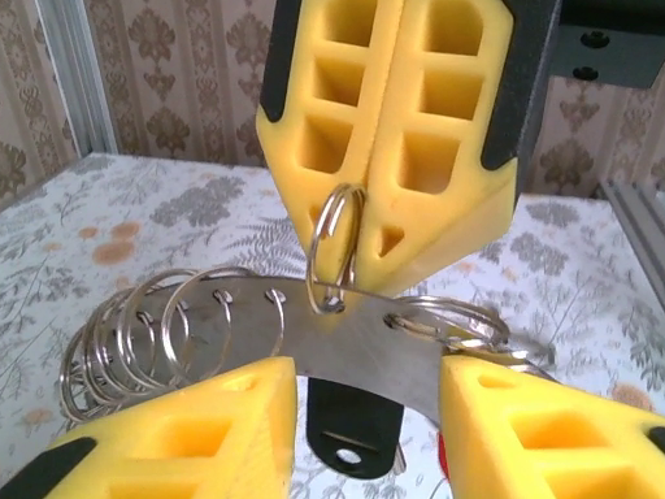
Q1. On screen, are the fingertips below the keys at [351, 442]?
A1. No.

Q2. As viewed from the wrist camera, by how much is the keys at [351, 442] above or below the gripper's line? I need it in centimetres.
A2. Estimate: 2.0 cm down.

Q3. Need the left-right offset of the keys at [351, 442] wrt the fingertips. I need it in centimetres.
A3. Looks like 0.4 cm to the left.

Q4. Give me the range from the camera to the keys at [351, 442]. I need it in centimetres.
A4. Its depth is about 10.5 cm.

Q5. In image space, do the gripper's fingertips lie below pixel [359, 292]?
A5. Yes.

